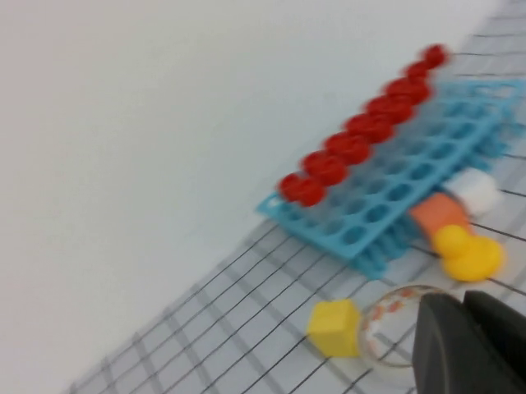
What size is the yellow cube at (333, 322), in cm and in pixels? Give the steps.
Real size ≈ 4.5 cm
Edge pixels: (333, 301), (333, 355)
Size in the image = 355 - 301 = 54 px
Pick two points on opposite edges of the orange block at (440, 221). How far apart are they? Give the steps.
Real size ≈ 3.9 cm
Edge pixels: (425, 231), (463, 207)
Size in the image = √((463 - 425)² + (231 - 207)²) = 45 px
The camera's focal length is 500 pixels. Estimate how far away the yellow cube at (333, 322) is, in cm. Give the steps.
Depth = focal length × real size / size in the image = 500 × 4.5 / 54 = 41.7 cm
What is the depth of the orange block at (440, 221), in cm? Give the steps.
Depth = focal length × real size / size in the image = 500 × 3.9 / 45 = 43.3 cm
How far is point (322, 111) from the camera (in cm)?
69.6
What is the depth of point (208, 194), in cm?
64.2
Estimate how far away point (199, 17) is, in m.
0.591
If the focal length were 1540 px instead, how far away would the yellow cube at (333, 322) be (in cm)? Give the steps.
Depth = focal length × real size / size in the image = 1540 × 4.5 / 54 = 128.3 cm
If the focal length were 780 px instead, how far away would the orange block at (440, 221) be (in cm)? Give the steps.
Depth = focal length × real size / size in the image = 780 × 3.9 / 45 = 67.6 cm
